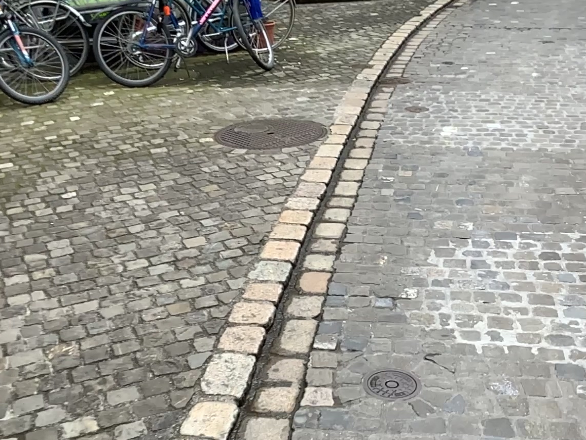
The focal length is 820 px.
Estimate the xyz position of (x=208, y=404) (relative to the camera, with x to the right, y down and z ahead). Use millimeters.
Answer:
(-258, 562, 2508)

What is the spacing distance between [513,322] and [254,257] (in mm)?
1137

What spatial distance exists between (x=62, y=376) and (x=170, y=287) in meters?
0.68

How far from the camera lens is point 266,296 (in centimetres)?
321

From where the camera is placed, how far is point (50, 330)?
118 inches

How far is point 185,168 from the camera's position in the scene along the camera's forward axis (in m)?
4.73

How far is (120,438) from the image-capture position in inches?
92.6

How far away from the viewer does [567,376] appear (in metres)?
2.64

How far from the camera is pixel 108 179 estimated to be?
4.62 metres

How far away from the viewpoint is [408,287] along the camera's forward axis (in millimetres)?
3288

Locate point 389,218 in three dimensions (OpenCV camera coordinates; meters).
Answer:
(0.47, -0.01, 3.98)

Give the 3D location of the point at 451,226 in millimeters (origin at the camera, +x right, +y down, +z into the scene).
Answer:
(752, 30, 3872)

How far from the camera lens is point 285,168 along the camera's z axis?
4.66 m

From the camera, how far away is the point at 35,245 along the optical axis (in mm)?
3813
